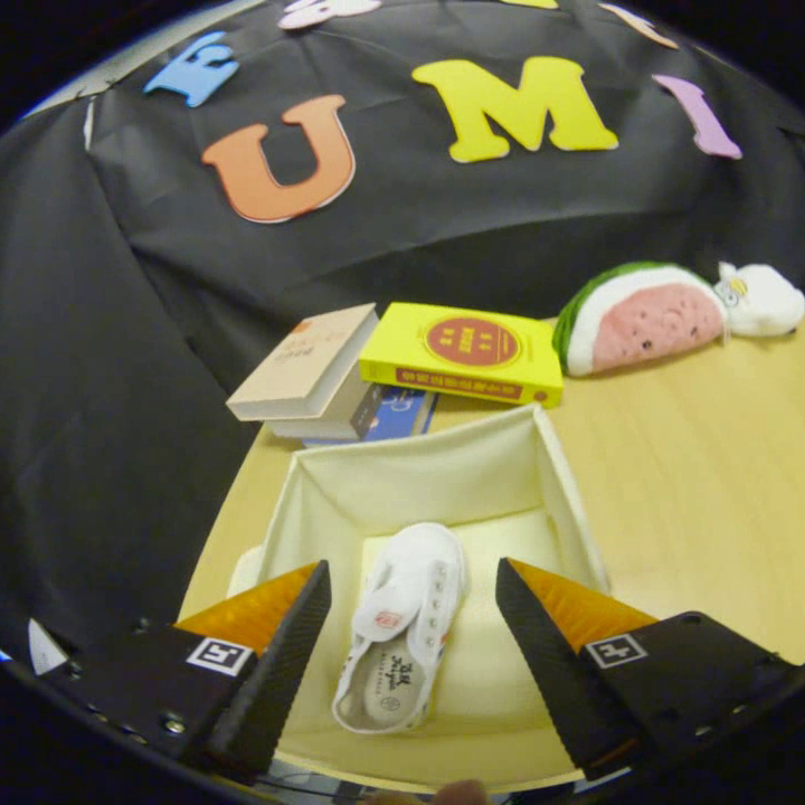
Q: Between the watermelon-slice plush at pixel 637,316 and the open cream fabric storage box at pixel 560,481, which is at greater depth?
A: Looks like the watermelon-slice plush.
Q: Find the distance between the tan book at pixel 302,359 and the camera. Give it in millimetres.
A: It's roughly 510 mm from the lens.
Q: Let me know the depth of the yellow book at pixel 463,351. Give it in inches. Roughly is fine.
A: It's roughly 18 in from the lens.
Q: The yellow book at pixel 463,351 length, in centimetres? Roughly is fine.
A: Maybe 26 cm.
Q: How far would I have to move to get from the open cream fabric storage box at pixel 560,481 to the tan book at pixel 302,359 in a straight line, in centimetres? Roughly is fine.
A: Close to 43 cm.
